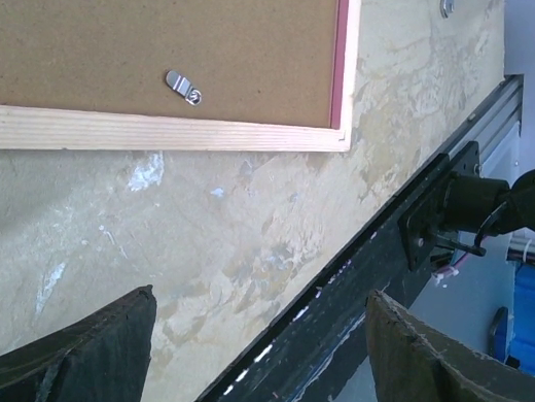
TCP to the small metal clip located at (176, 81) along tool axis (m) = 0.11
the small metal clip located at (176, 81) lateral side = left
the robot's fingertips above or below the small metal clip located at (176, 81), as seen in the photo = below
